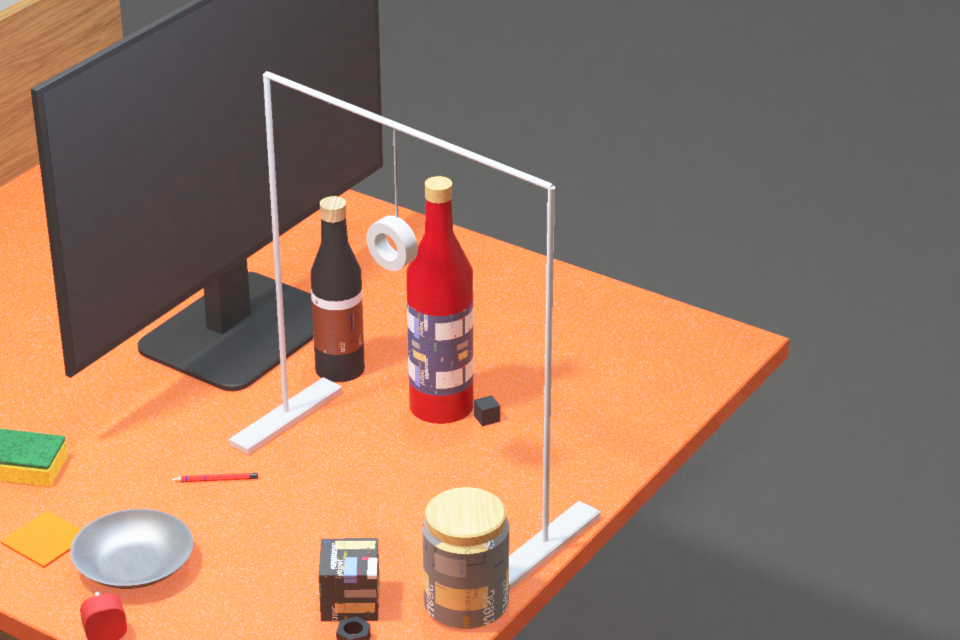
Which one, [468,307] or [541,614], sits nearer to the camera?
[468,307]

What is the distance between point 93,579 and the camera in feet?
7.90

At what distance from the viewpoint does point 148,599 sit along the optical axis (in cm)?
242.1

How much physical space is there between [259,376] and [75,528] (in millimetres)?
340

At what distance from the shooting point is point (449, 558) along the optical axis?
2.33 meters

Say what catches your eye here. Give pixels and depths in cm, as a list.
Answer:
- block (487, 410): 267.0 cm
- plug (103, 617): 234.4 cm

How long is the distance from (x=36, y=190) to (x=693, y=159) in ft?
6.36

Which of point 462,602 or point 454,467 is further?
point 454,467

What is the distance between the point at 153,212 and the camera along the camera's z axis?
261.8 centimetres

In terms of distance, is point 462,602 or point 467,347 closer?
point 462,602

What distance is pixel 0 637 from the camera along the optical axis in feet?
11.35

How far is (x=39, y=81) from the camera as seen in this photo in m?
3.15

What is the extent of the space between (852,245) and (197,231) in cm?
206.9

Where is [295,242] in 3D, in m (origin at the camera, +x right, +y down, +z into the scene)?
(-0.242, -0.102, 3.026)

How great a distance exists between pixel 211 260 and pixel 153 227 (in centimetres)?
13.0

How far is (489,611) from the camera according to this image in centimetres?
236.9

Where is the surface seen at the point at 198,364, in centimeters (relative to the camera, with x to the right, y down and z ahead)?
(-33.9, 5.4, 277.1)

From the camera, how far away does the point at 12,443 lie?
8.536ft
